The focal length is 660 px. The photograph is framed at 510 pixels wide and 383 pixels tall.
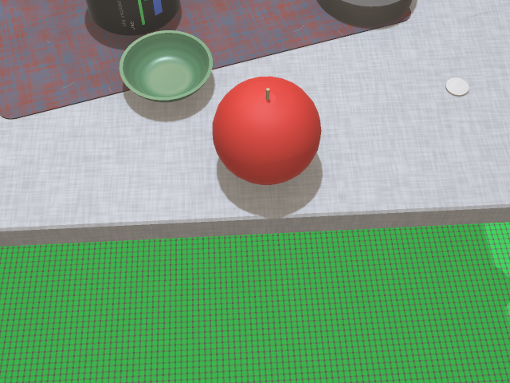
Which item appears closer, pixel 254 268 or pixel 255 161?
pixel 255 161

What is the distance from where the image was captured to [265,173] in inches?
18.88

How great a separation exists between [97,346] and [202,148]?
79.1 centimetres

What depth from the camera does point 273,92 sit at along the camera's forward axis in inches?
18.70

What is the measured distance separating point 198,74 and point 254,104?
0.401 ft

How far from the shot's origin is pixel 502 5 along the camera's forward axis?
0.633 m

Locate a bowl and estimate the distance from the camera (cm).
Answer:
[166, 65], 58.3 cm

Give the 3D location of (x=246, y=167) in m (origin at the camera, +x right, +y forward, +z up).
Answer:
(-0.006, 0.479, 0.017)

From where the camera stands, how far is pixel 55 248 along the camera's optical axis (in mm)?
1327

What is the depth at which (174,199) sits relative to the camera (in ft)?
1.696

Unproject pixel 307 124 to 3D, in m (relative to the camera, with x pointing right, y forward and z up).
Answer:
(0.038, 0.476, 0.048)

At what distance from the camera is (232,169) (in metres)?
0.491

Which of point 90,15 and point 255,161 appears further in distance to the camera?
point 90,15

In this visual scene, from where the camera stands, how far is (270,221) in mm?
514

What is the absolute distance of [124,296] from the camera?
127.3 cm

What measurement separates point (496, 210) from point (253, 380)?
2.526 feet

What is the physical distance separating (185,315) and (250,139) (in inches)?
33.19

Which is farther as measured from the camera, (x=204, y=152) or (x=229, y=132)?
(x=204, y=152)
